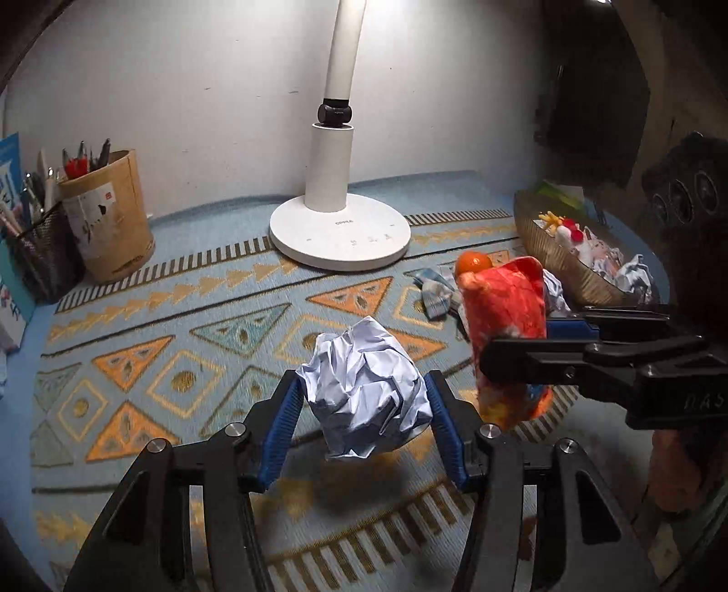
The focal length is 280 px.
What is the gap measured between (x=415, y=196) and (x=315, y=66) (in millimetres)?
257

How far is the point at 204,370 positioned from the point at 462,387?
0.18 metres

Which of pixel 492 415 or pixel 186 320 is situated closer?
pixel 492 415

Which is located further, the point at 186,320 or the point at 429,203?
the point at 429,203

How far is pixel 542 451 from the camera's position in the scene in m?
0.06

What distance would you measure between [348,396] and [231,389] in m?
0.10

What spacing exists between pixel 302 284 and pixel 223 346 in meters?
0.09

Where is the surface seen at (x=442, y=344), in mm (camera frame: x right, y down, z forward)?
(65, 32, 216)

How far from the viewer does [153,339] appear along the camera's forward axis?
0.578ft

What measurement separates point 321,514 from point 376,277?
204 millimetres

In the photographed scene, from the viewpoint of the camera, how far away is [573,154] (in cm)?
39.5

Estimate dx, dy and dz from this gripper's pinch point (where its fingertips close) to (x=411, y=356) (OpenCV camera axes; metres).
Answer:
(0.038, 0.004, 0.073)

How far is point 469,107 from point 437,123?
79 mm

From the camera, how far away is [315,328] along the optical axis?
21.0cm

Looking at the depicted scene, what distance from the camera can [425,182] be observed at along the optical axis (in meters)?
0.44

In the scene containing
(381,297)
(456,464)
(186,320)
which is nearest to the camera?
(456,464)

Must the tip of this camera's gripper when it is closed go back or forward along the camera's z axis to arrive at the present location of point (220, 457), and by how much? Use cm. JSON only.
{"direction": "back", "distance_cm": 6.9}

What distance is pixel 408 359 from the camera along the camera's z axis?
10.9cm

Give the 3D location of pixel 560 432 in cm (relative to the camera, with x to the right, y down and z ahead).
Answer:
(15.8, 10.1, 16.2)

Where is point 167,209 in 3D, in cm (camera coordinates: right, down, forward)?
(-24.3, -11.9, 27.5)

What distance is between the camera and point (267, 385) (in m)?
0.17

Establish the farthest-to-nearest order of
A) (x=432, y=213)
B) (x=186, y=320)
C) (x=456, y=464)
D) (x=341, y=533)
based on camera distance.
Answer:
(x=432, y=213) > (x=186, y=320) > (x=341, y=533) > (x=456, y=464)

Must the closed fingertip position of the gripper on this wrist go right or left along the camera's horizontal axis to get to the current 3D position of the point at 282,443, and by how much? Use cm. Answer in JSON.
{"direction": "left", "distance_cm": 2.6}

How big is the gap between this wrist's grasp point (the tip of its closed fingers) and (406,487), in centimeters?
7.5

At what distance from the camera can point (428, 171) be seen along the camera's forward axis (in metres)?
0.43

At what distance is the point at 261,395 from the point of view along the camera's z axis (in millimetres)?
164

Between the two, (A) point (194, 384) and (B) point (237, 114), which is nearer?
(A) point (194, 384)
